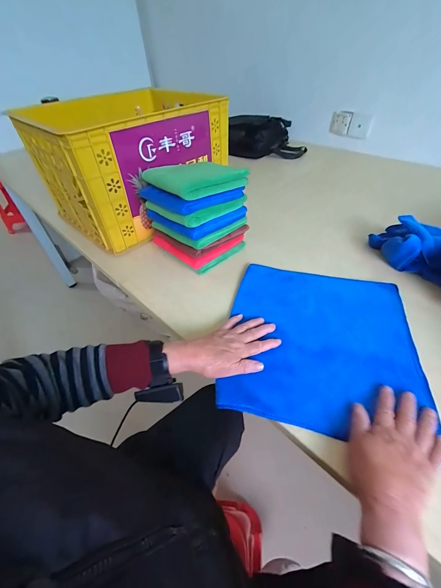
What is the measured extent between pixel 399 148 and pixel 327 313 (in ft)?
4.44

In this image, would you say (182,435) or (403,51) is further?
(403,51)

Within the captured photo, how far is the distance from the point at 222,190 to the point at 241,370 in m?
0.35

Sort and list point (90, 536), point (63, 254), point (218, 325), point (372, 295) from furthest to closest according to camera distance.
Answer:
point (63, 254)
point (372, 295)
point (218, 325)
point (90, 536)

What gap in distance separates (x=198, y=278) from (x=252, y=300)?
15.5 cm

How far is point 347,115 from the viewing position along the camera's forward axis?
126.1 cm

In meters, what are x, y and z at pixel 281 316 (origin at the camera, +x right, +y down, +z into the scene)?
(0.118, 0.043, 0.497)

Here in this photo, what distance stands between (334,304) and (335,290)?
0.125 ft

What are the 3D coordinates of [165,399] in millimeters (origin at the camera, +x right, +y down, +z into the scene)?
(-84, 162, 393)

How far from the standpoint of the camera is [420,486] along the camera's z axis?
28.4 cm

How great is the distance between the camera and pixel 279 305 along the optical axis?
51.8 cm

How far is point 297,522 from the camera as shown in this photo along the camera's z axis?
864 millimetres

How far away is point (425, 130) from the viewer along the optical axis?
1260mm

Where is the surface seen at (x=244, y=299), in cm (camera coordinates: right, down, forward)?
(5.0, 1.1, 53.4)

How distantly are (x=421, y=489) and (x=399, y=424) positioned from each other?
6.9cm

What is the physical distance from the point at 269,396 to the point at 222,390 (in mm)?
72

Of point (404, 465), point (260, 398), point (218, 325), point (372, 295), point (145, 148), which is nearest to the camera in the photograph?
point (404, 465)

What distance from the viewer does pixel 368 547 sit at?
9.33 inches

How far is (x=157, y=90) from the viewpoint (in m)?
0.87

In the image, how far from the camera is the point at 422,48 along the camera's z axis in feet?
3.30

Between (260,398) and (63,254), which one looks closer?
(260,398)

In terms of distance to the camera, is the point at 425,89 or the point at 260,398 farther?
the point at 425,89

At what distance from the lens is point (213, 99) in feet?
2.31
